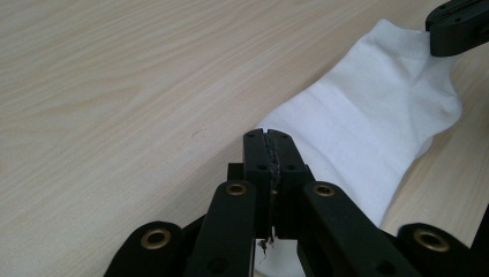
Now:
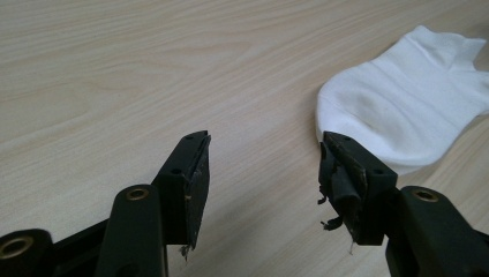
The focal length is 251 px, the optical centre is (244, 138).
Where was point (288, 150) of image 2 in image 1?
[170, 211]
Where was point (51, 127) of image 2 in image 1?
out of view
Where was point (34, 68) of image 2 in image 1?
out of view
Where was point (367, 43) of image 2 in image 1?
[269, 66]
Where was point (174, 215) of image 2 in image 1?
on the gripper
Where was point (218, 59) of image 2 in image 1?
[100, 113]
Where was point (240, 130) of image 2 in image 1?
[117, 197]
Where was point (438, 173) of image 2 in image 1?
hidden
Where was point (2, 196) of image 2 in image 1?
out of view
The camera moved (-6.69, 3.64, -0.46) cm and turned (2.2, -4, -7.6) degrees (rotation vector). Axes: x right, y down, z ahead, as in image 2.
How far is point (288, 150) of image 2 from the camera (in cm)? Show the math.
Same point in image 1: (170, 211)
Lens distortion: small
With the camera's turn undone = (170, 211) rotated by (-2.2, 4, 7.6) degrees = (178, 211)
Disparity in x = 178 − 288 = -110 px
Pixels from centre = 178 − 244 = -66 px
Depth = (focal length × move right − pixels from centre × move ahead) ÷ disparity = (251 × (-6.69) − (-66) × (-0.46)) ÷ (-110) = (-1679.19 − 30.36) ÷ (-110) = -1709.55 ÷ (-110) = 15.5 cm
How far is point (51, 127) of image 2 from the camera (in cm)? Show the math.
Same point in image 1: out of view, so can't triangulate
Depth by eye ≈ 14.0 cm
